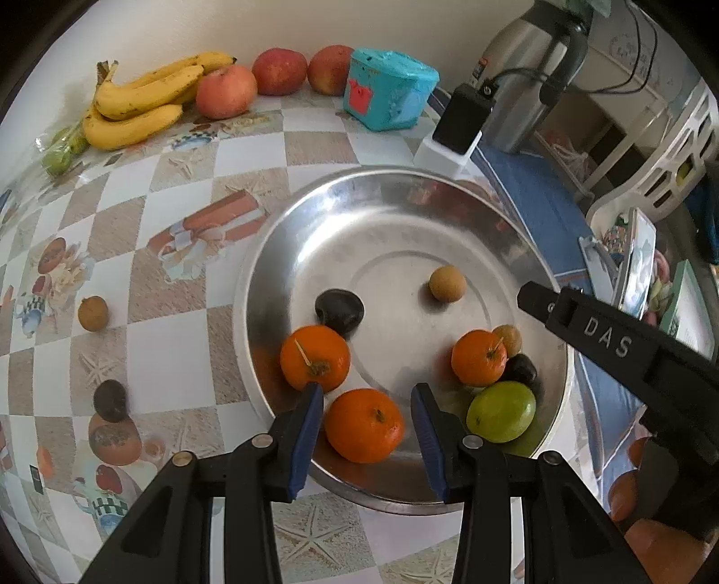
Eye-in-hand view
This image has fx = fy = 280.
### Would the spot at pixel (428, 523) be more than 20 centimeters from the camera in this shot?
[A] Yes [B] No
[B]

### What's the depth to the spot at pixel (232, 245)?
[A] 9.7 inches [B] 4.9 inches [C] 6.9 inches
[C]

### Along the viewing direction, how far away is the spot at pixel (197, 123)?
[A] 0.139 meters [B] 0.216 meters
[B]

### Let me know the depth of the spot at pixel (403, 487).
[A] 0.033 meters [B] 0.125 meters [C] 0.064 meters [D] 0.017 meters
[B]

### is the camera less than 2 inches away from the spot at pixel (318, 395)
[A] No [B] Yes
[A]

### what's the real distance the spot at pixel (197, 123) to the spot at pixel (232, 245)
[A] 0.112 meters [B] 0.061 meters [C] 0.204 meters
[C]

